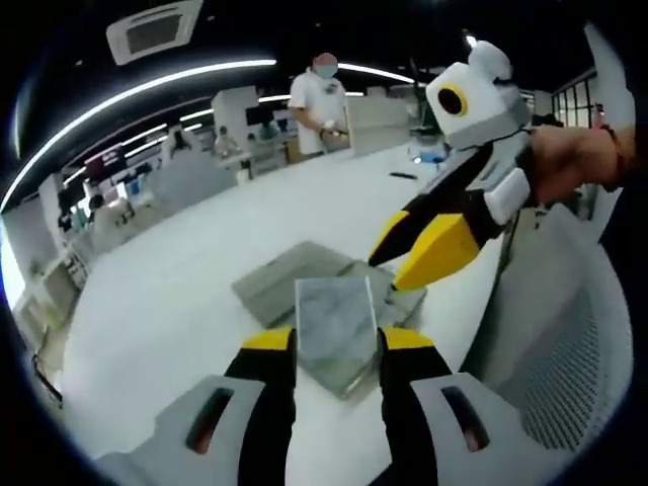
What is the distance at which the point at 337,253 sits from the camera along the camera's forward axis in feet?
1.14

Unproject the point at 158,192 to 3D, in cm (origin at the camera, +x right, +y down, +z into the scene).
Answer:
(-95.1, -24.1, 86.9)

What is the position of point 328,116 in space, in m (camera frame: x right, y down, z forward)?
(-0.034, -0.930, 1.485)

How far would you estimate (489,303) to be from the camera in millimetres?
247

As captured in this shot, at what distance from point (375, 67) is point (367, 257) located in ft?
17.66

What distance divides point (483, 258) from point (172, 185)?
4.479 ft

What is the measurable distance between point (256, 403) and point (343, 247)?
385 mm

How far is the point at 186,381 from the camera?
19.5cm

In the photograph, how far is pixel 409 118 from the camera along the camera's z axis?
4.873ft

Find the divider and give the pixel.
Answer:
(335, 323)

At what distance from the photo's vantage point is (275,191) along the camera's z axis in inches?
33.44

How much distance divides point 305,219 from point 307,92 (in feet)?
4.45

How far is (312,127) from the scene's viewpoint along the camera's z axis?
145.0 cm

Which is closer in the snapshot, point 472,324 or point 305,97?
point 472,324

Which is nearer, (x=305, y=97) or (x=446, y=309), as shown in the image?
(x=446, y=309)

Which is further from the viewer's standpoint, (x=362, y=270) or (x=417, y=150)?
(x=417, y=150)

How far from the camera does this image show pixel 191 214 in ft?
2.71

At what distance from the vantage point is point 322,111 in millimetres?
1460

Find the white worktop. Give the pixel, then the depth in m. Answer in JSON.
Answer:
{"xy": [172, 304], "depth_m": 0.334}
